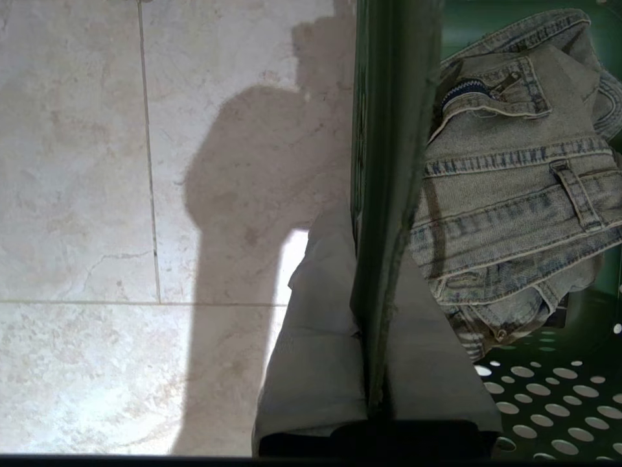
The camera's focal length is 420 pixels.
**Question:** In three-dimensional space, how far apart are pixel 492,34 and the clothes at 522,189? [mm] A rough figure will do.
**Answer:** ~146 mm

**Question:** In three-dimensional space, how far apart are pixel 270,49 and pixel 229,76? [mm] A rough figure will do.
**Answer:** ~55 mm

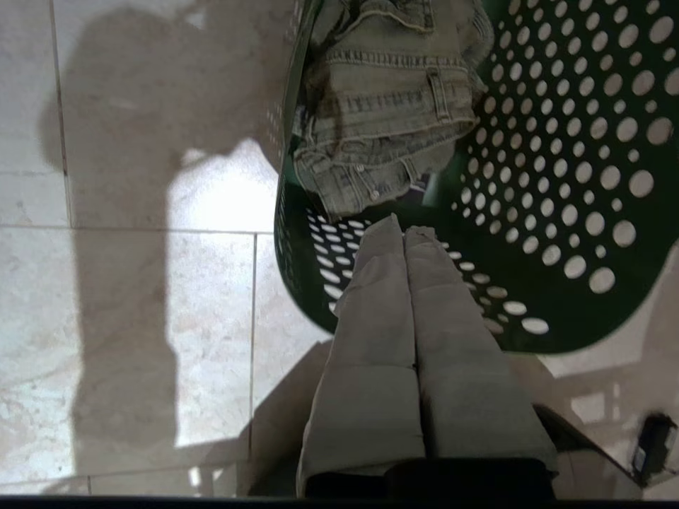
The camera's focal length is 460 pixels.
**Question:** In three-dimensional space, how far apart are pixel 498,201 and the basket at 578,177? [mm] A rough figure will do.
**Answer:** ~100 mm

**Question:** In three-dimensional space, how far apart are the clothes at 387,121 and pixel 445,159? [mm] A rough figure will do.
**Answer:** ~97 mm

